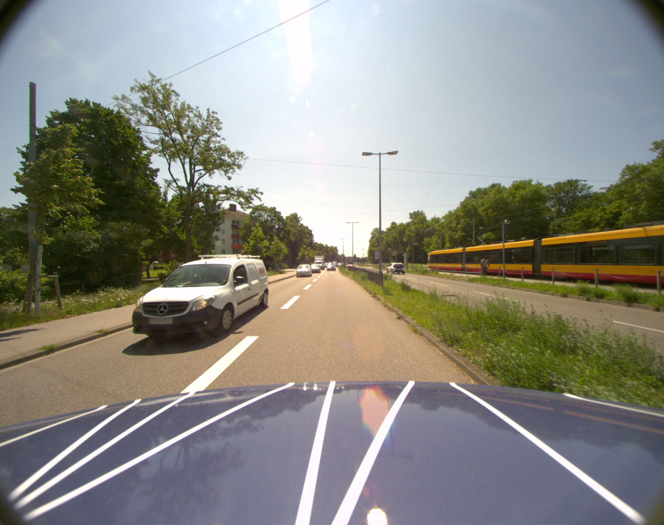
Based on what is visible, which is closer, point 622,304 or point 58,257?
point 622,304

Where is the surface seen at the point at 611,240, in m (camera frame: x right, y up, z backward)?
(16.96, 1.48, -14.21)

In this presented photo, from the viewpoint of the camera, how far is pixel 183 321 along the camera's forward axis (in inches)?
178

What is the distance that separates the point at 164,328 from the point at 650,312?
13801mm

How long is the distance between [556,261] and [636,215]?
4116 cm

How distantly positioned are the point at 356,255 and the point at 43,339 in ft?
133

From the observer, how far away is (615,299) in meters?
8.73

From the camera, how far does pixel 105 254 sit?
12.6 metres

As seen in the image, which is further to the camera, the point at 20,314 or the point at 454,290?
the point at 454,290

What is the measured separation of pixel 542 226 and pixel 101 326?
7989 cm

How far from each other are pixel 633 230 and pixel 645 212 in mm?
41133

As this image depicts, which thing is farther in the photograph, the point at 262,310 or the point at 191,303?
the point at 262,310

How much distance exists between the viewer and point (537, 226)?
194ft

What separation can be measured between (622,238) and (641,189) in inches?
1653

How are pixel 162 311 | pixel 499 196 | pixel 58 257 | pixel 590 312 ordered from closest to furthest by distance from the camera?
pixel 162 311, pixel 590 312, pixel 58 257, pixel 499 196

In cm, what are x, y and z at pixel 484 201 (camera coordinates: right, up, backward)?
(4526, 1896, -6965)

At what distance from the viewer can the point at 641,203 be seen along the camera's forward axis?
125ft

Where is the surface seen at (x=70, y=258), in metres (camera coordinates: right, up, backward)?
(-12.39, 0.32, -11.00)

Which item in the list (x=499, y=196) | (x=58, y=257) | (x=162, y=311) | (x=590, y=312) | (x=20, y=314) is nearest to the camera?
(x=162, y=311)

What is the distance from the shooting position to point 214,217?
1584 cm

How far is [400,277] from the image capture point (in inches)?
979

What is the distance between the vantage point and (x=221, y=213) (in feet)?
54.3

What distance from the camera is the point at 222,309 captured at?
5125 millimetres
